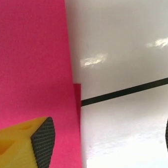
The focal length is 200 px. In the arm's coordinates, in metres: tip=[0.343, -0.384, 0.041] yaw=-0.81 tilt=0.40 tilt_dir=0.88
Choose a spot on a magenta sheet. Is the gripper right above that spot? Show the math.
Magenta sheet: pixel (4, 34)
Going straight down, the gripper lands at: (112, 105)
Error right in the image ~ -0.070 m
Error up in the image ~ 0.046 m
Image right, in the arm's axes = (cos(yaw), sin(yaw)) = (cos(-0.81), sin(-0.81)) = (0.689, -0.724)
Image up, in the arm's axes = (-sin(yaw), cos(yaw)) = (0.724, 0.689)
Move = error right * image right + error up * image up = -0.070 * (0.689, -0.724) + 0.046 * (0.724, 0.689) = (-0.015, 0.082) m
New position = tip + move = (0.343, -0.384) + (-0.015, 0.082) = (0.328, -0.302) m
Length of the move = sqrt((-0.015)**2 + 0.082**2) = 0.083 m
Lined up (within 0.02 m)? 0.083 >= 0.02, so no
